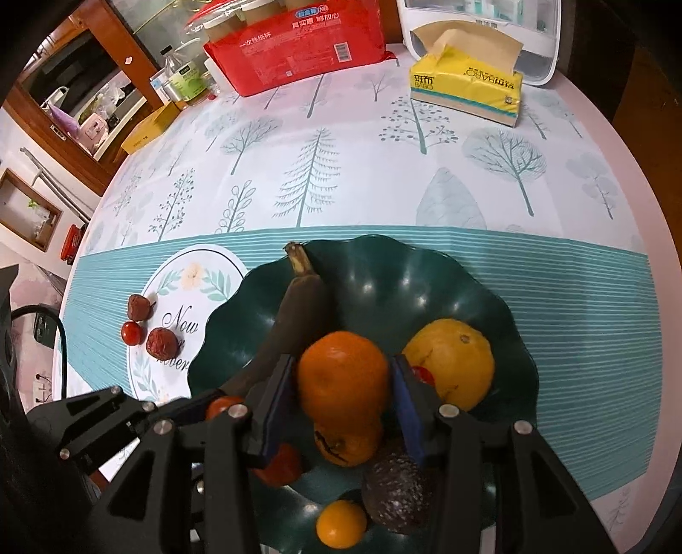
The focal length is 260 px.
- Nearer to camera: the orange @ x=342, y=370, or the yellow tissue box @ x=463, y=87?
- The orange.
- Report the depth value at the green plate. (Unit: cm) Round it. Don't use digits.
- Seventeen centimetres.
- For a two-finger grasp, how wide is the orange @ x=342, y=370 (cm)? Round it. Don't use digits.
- Four centimetres.
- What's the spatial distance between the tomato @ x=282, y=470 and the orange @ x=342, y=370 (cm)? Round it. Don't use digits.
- Nine centimetres.
